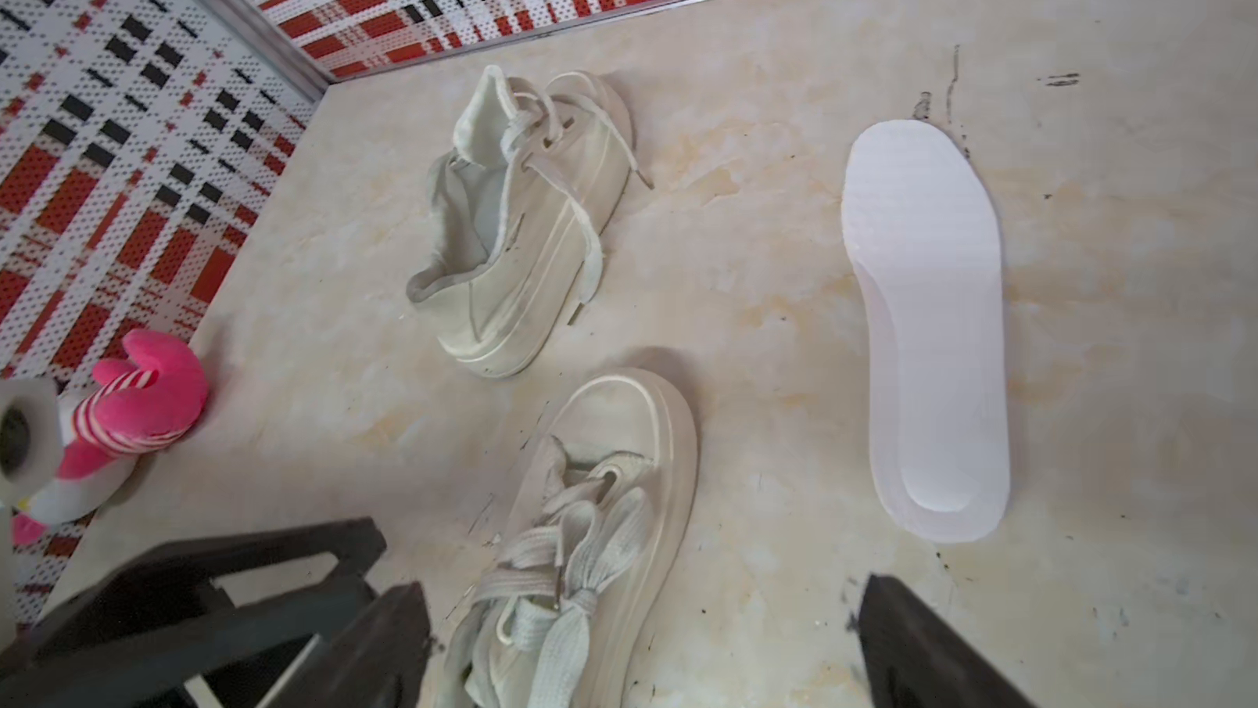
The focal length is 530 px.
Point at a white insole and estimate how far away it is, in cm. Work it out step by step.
Location: (915, 210)
Opposite edges: (907, 120), (958, 540)
Span in pixels = sqrt((958 - 907)^2 + (540 - 120)^2) = 423 px
Physical span: about 24.5 cm
Distance from the camera = focal length * physical span / span in pixels = 530 * 24.5 / 423 = 30.7 cm
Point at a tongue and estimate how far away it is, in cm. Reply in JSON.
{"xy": [482, 126], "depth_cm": 34.8}
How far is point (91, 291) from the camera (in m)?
0.574
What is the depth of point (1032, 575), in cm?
23.4
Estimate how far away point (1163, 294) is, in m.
0.257
